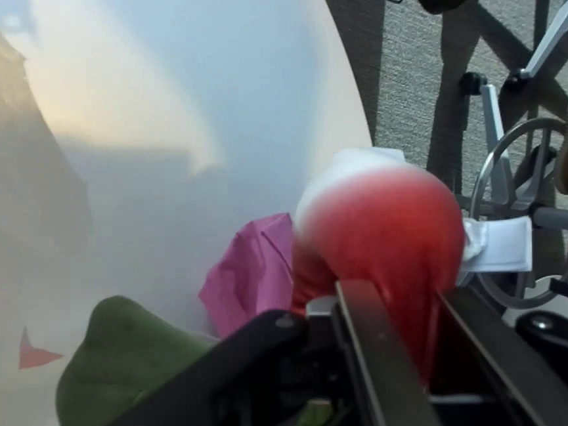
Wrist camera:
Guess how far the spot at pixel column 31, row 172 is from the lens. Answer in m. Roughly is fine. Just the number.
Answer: 0.31
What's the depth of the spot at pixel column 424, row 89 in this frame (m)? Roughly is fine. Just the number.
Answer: 1.42
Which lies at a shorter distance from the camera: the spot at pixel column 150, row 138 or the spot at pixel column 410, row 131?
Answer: spot at pixel column 150, row 138
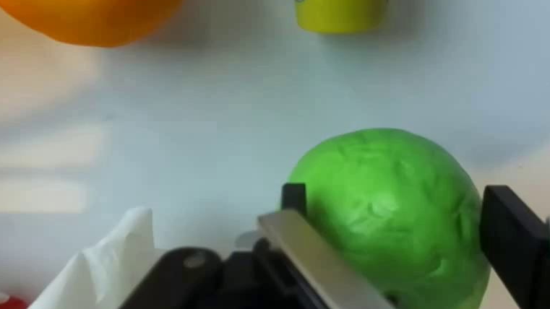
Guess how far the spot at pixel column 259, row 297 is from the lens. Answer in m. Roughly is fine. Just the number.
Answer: 0.11
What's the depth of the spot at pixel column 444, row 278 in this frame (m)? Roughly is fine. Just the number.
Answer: 0.14
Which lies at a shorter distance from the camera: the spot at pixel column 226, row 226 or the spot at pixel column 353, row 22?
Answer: spot at pixel column 353, row 22
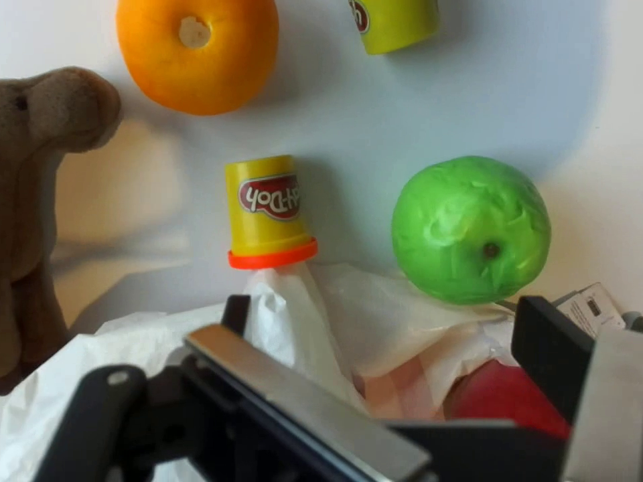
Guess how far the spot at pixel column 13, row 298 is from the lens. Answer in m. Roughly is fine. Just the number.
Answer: 0.27
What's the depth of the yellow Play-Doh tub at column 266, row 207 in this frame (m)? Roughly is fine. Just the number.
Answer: 0.25
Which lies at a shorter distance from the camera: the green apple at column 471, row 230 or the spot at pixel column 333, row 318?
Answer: green apple at column 471, row 230
